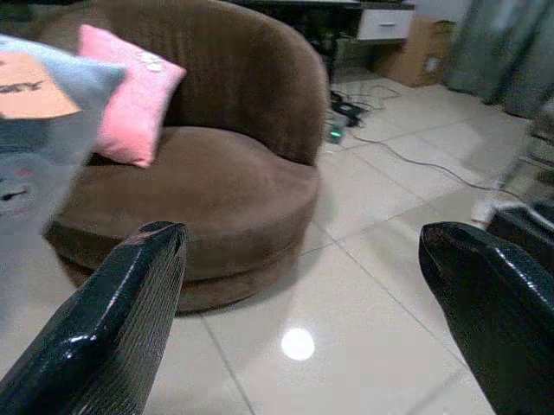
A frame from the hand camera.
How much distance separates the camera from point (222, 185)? That's 81.8 cm.
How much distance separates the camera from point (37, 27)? That's 90.2 cm.
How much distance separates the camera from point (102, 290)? That's 6.4 cm.
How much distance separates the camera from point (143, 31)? That's 99.6 cm.
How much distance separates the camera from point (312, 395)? That's 80.4 cm.
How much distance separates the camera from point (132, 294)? That's 6.4 cm.
